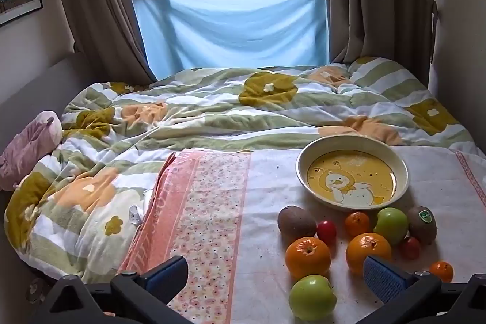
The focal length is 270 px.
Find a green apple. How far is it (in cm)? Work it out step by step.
Location: (312, 299)
Endpoints: (290, 308), (332, 289)
Apparent span = sqrt((332 - 290)^2 + (308 - 289)^2) = 46 px
Real span ≈ 5.3 cm
Distance from the camera = focal length * real span / apparent span = 270 * 5.3 / 46 = 31.1 cm
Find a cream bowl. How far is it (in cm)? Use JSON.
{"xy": [329, 144], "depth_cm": 53.0}
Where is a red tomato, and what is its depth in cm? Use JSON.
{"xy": [410, 248], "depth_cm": 34.6}
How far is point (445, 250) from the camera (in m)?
0.357
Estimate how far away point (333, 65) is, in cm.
134.2
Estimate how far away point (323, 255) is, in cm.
33.8
